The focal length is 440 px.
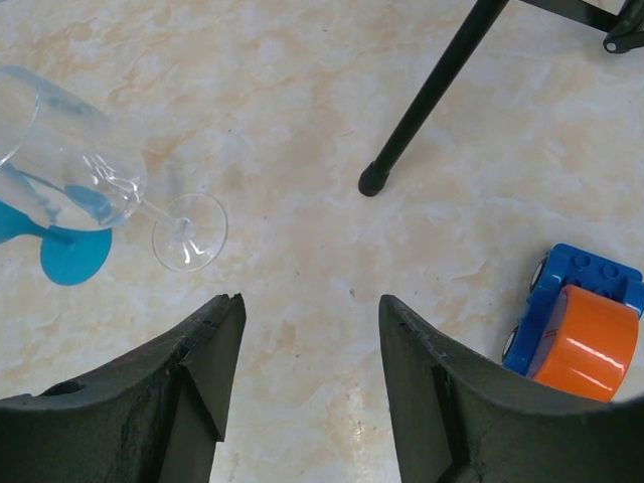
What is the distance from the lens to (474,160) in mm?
322

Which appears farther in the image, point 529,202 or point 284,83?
point 284,83

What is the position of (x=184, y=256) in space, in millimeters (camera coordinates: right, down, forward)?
(-113, 12, 358)

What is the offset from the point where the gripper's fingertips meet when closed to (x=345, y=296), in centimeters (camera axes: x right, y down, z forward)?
(2.3, 1.8, 16.8)

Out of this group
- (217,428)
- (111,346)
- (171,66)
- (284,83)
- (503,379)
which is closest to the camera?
(503,379)

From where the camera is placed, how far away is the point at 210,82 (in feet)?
1.318

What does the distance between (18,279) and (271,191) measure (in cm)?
25.1

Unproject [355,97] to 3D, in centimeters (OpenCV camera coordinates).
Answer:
(2.8, -11.9, 36.1)

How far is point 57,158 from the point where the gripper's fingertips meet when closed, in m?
0.143

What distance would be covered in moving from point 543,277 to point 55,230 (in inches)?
15.29

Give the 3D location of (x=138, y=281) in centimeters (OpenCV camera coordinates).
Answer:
(-15.4, 3.3, 36.2)

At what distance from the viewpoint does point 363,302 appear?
0.312 metres

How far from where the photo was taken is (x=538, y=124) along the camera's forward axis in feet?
1.043

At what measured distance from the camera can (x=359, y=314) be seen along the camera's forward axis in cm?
31.0

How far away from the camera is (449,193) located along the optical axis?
0.319 metres

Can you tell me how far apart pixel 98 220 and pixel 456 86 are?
0.903ft

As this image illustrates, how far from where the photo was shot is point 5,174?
0.623 feet

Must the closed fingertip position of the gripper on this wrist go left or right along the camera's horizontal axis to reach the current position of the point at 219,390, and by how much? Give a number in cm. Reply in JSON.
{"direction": "left", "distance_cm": 2.2}

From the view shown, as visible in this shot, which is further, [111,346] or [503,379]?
[111,346]

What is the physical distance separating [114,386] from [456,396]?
0.057 meters

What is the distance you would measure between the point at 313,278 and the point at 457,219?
0.113 meters

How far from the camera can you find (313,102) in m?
0.369

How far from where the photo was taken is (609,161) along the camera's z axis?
0.981 ft

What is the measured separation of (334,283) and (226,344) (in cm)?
19.7

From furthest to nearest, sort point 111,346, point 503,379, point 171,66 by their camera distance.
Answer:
point 171,66 → point 111,346 → point 503,379

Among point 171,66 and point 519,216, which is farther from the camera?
point 171,66

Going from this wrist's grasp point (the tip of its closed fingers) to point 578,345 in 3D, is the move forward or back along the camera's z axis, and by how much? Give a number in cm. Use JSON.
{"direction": "forward", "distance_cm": 5.8}
